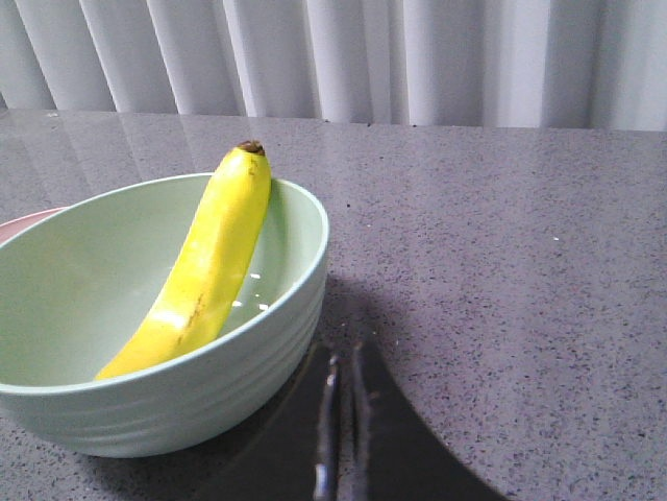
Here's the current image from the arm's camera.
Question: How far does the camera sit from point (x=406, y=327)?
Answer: Estimated at 33.6 cm.

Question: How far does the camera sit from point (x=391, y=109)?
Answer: Estimated at 69.5 cm.

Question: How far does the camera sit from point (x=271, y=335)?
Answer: Estimated at 21.6 cm.

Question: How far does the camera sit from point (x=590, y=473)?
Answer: Estimated at 23.6 cm.

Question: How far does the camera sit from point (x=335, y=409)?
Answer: Estimated at 8.7 cm.

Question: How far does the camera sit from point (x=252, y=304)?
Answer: Estimated at 34.2 cm.

